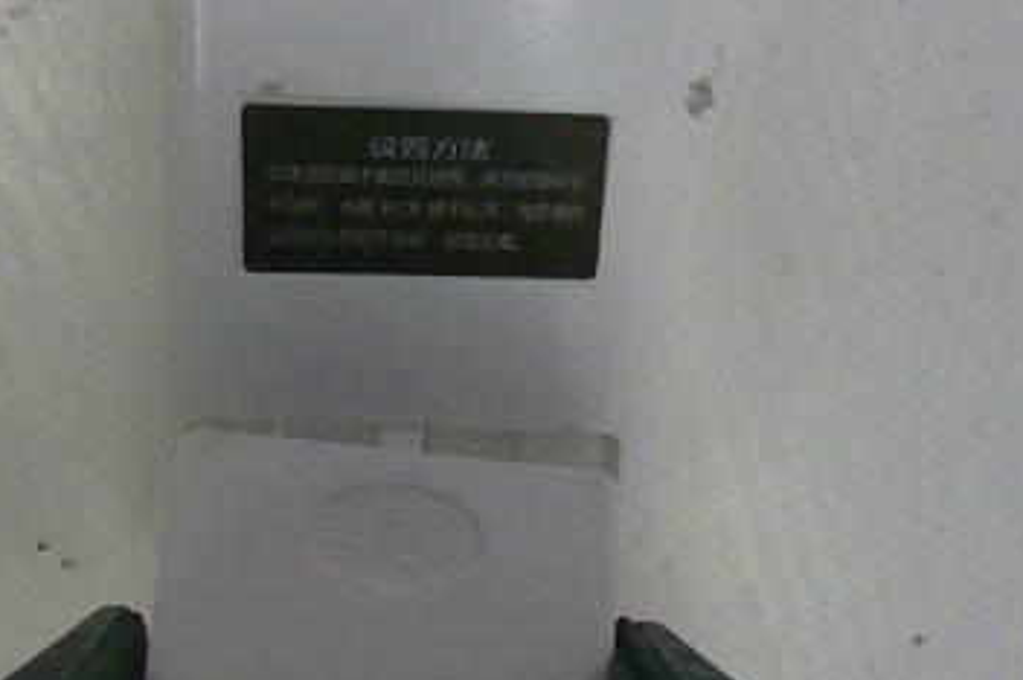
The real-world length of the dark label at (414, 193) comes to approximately 1.4 inches.
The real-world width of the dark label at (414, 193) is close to 0.6 inches.
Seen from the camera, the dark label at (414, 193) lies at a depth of 5.0 inches.
